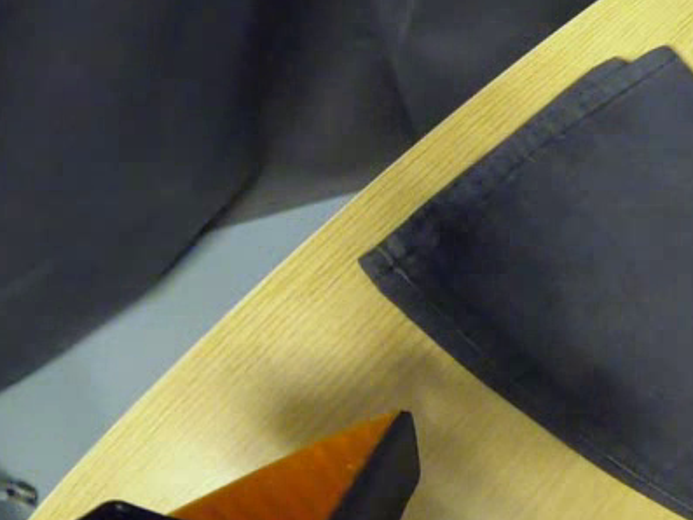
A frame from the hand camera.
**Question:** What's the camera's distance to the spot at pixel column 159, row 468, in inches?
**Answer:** The camera is 8.8 in from the spot at pixel column 159, row 468.

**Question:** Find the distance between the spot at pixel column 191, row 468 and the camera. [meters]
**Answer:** It's roughly 0.222 m from the lens.

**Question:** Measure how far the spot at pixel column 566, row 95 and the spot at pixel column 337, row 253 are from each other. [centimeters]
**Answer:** Around 16.6 cm.

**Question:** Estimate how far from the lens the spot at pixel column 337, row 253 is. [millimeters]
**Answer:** The camera is 253 mm from the spot at pixel column 337, row 253.

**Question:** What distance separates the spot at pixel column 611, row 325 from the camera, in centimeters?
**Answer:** About 24.6 cm.

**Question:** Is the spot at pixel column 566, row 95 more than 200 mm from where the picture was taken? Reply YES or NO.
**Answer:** YES.

